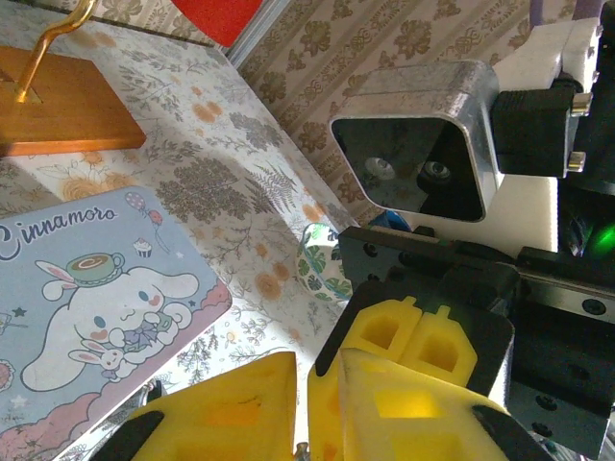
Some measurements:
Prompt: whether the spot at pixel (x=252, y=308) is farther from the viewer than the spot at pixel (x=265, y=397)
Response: Yes.

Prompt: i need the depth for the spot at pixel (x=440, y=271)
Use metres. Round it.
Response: The depth is 0.13 meters.

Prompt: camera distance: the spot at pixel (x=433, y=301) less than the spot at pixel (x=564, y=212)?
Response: Yes.

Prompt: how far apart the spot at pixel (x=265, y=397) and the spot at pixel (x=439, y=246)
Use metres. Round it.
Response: roughly 0.09 meters

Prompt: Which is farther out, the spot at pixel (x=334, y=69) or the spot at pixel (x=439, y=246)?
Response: It's the spot at pixel (x=334, y=69).

